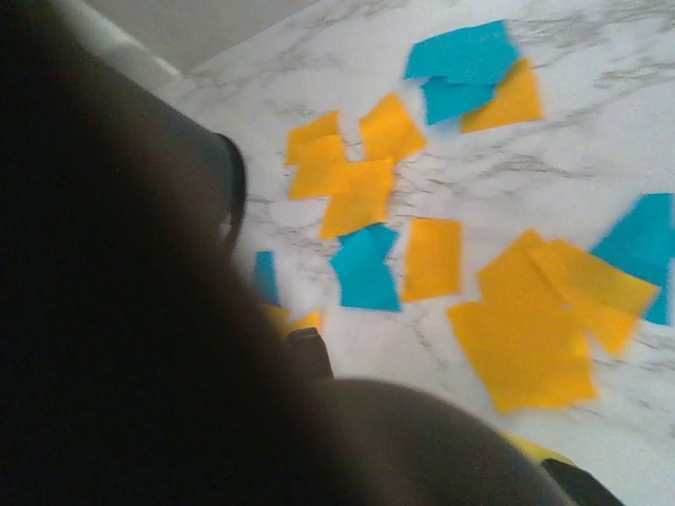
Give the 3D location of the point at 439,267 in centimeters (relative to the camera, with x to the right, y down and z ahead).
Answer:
(6.7, 0.7, 27.1)

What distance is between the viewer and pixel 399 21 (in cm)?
36.3

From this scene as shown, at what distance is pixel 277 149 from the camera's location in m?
0.407

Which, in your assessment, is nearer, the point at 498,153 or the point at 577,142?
the point at 577,142

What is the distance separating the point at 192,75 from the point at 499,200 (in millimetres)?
480

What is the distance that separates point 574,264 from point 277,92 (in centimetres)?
33.6

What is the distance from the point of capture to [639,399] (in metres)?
0.192

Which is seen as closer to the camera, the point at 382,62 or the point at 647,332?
the point at 647,332

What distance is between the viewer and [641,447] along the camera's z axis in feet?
0.612

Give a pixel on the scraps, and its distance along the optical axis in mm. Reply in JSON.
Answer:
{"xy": [528, 316], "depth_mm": 229}

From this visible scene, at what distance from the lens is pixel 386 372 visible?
26.9 cm

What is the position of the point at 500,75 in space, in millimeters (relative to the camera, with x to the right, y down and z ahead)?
(113, -125, 285)

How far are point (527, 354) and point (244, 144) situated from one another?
344 mm

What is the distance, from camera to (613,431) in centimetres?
19.4

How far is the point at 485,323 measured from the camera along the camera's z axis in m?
0.242

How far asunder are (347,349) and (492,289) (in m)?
0.106

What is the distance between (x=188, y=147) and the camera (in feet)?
1.252

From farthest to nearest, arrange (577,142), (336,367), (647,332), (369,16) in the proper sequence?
(369,16) > (336,367) > (577,142) > (647,332)
